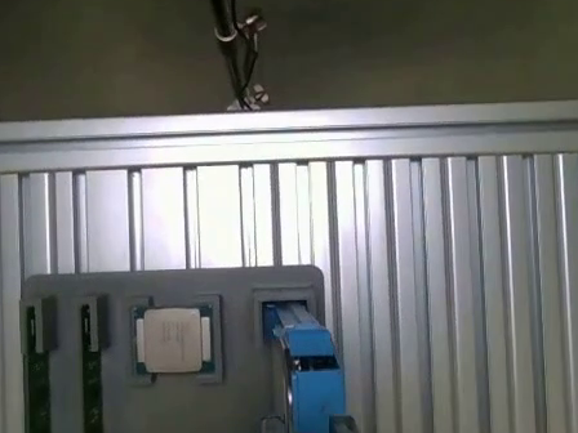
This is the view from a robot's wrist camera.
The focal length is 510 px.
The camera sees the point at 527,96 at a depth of 124.0 cm.
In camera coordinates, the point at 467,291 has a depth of 35.7 cm.
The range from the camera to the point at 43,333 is 31.2 cm.
